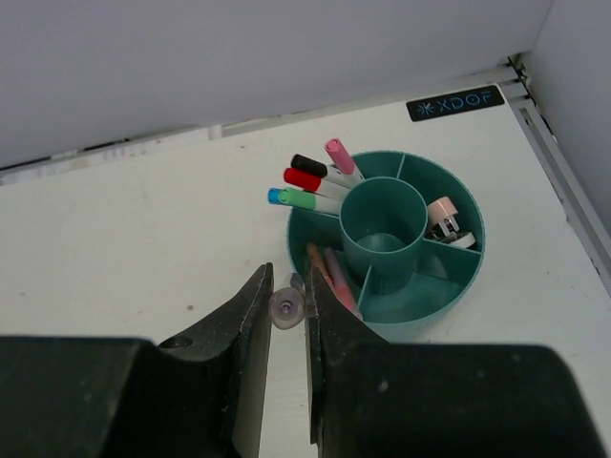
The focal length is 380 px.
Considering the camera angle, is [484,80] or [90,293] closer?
[90,293]

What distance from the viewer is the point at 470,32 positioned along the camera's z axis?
0.44 metres

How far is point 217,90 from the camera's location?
1.537ft

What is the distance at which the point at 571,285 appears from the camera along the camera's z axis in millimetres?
338

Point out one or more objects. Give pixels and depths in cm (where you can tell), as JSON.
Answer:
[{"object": "capped pens", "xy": [305, 177], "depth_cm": 29.7}, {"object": "lilac-ended pen", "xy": [284, 309]}, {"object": "teal organiser", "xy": [410, 320]}]

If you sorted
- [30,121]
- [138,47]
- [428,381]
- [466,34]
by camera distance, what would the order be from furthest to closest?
[30,121]
[466,34]
[138,47]
[428,381]

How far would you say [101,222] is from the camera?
0.45 meters

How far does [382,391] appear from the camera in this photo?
32 millimetres

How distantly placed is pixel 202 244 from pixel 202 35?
22.7 centimetres

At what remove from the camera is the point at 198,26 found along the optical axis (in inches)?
15.43

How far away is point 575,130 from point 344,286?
0.35 meters

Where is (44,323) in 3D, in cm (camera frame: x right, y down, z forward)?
(-28.4, 9.7, 40.2)

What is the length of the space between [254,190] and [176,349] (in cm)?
37.6

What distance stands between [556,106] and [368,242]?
301mm

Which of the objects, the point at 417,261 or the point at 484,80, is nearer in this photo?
the point at 417,261

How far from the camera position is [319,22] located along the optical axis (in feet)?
1.33

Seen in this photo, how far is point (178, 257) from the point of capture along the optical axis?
0.41 meters

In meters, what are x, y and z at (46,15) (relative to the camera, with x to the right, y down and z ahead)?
(-0.254, -0.215, 0.363)
